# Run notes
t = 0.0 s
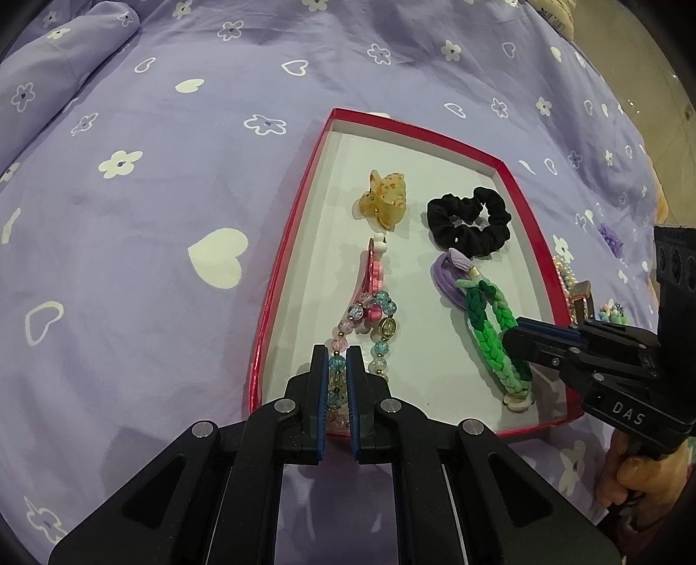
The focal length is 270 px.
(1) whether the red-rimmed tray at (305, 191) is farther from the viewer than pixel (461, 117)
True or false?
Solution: False
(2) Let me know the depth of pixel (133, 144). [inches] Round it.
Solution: 7
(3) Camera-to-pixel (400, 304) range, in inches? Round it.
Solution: 6
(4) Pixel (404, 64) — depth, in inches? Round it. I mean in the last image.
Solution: 12
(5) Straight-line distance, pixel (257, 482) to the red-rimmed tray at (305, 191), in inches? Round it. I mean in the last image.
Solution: 6
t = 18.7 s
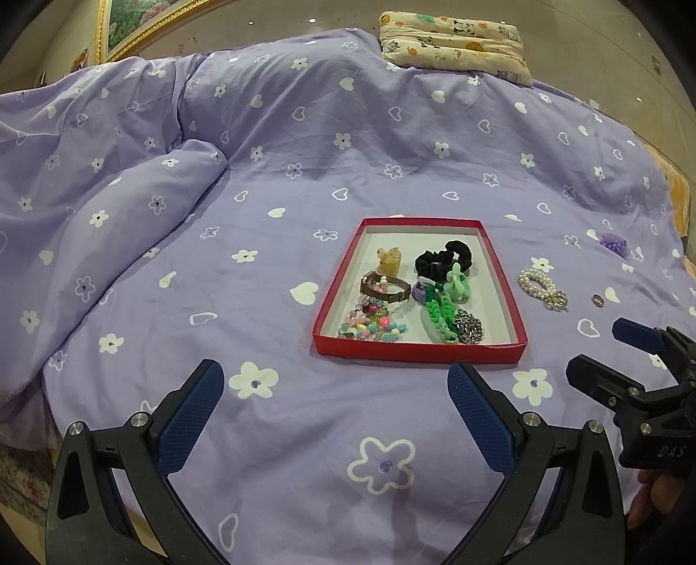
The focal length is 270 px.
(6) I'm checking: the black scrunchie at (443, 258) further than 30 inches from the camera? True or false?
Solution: False
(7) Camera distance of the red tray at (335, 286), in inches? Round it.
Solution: 13
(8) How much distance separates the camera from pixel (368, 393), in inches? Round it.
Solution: 8
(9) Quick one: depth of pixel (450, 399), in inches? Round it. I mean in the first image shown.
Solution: 5
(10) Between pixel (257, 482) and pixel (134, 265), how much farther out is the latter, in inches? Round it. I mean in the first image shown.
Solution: 3
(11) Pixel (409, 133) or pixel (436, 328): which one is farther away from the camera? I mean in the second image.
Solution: pixel (409, 133)
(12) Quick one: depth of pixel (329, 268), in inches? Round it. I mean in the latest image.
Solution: 15
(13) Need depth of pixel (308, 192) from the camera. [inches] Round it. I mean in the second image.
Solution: 23
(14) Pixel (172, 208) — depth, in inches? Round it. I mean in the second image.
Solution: 20
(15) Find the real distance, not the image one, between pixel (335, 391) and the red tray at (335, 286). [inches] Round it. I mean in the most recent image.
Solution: 6
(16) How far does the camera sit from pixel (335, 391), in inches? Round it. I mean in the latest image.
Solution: 8
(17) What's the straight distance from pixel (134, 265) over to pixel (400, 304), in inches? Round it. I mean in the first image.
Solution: 7
